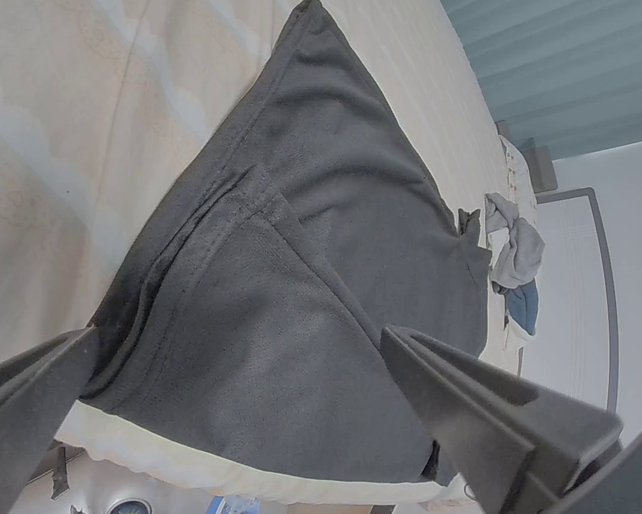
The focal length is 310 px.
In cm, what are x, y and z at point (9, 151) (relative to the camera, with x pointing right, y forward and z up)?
(-10.9, 6.8, 3.2)

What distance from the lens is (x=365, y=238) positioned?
0.242 metres

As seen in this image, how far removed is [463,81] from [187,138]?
0.967 metres

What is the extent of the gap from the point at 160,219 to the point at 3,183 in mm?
66

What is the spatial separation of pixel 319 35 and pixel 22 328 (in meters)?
0.268

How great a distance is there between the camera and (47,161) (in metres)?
0.080

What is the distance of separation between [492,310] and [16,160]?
89.8 centimetres

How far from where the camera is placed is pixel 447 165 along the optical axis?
488 mm

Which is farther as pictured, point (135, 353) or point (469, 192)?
point (469, 192)

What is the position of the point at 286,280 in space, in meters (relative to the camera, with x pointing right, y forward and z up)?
(-0.019, 0.175, -0.013)

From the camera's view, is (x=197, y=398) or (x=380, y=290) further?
(x=380, y=290)

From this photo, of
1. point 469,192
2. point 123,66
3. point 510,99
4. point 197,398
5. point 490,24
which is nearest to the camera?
point 123,66

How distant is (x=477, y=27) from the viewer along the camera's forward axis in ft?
3.985

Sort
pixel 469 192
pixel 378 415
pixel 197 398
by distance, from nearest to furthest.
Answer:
pixel 197 398 < pixel 378 415 < pixel 469 192

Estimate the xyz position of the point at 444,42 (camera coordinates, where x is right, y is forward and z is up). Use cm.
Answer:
(38.0, 72.1, 55.9)

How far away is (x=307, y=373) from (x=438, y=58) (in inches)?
27.53

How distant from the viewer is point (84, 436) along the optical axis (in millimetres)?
100

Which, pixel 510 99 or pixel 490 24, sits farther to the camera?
pixel 510 99

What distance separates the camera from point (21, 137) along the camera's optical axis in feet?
0.231

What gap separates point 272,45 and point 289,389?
223 millimetres

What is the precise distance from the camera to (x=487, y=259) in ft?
1.912

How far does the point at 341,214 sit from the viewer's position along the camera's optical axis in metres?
0.215

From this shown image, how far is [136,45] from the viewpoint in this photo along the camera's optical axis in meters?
0.101
